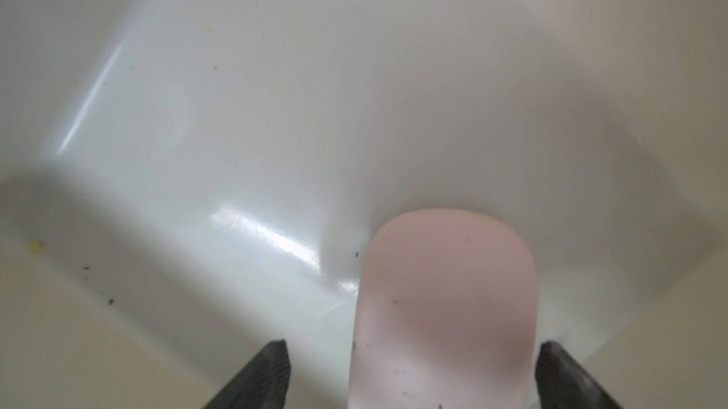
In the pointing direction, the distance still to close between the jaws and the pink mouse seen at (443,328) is 0.6 centimetres.
